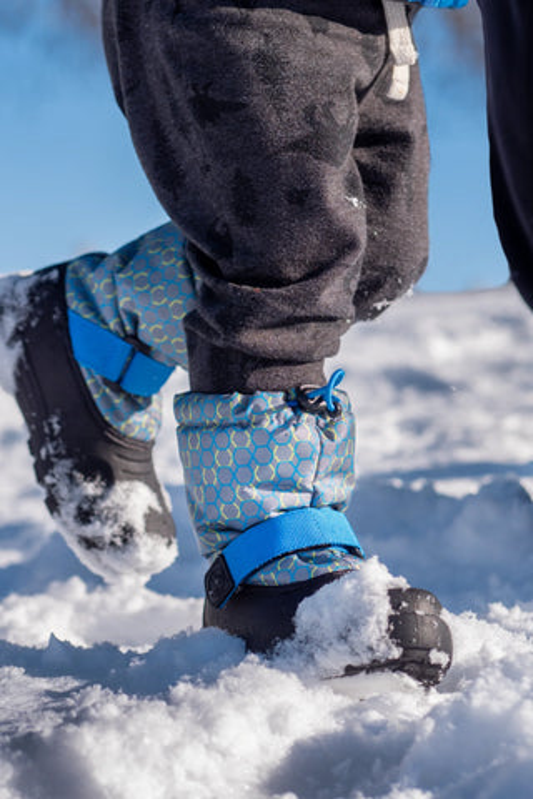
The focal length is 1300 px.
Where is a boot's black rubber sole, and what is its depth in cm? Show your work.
Pixel: (403, 630)
Endpoints: (204, 606), (450, 643)
Apparent size = sqrt((450 - 204)^2 + (643 - 606)^2) = 249 px
Physical size ≈ 15.6 cm
Distance = focal length * physical size / apparent size = 1300 * 15.6 / 249 = 81.4 cm
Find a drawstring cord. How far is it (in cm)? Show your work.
Pixel: (320, 397)
Endpoints: (292, 406), (343, 377)
Apparent size = sqrt((343 - 292)^2 + (406 - 377)^2) = 59 px
Physical size ≈ 4.2 cm
Distance = focal length * physical size / apparent size = 1300 * 4.2 / 59 = 92.5 cm
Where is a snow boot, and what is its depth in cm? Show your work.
Pixel: (285, 516)
Endpoints: (209, 397), (425, 683)
Apparent size = sqrt((425 - 209)^2 + (683 - 397)^2) = 358 px
Physical size ≈ 24.9 cm
Distance = focal length * physical size / apparent size = 1300 * 24.9 / 358 = 90.4 cm
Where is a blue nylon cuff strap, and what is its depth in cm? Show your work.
Pixel: (277, 546)
Endpoints: (205, 578), (345, 516)
Apparent size = sqrt((345 - 205)^2 + (578 - 516)^2) = 153 px
Physical size ≈ 10.5 cm
Distance = focal length * physical size / apparent size = 1300 * 10.5 / 153 = 89.2 cm
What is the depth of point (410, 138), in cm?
103.2
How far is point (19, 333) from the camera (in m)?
1.127
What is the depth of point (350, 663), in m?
0.803
